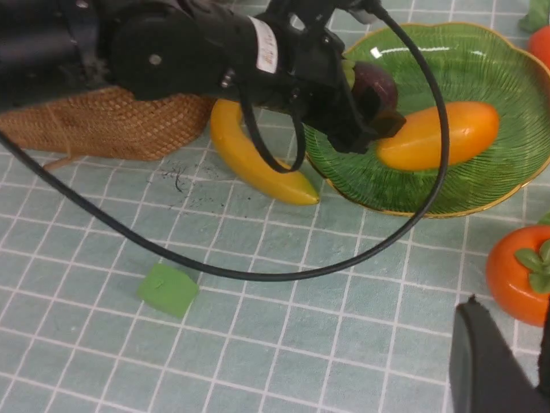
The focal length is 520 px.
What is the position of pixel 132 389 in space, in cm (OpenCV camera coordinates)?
(-12.6, 16.2, 47.0)

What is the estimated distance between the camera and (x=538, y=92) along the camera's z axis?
1.646 ft

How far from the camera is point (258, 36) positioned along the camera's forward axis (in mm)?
339

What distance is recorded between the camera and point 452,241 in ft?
1.538

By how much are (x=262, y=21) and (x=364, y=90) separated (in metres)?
0.095

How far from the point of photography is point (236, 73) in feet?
1.104

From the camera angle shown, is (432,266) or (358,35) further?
(358,35)

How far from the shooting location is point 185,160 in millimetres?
596

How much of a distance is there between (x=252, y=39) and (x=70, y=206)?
0.357 m

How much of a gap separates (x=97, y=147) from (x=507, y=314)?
0.461 metres

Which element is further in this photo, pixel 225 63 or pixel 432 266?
pixel 432 266

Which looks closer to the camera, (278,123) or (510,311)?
(510,311)

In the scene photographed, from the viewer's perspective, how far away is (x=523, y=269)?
38.3 cm

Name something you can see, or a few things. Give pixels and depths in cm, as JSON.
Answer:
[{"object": "persimmon", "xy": [546, 273], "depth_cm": 38.0}, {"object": "small green block", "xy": [169, 289], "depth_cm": 47.5}, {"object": "dark purple mangosteen", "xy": [375, 83], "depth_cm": 42.3}]

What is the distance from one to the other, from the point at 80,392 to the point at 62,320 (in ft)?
0.256

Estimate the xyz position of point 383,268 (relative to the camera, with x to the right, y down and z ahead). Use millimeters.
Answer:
(100, 57, 471)

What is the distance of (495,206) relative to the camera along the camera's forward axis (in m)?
0.476

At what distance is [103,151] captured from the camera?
0.611m
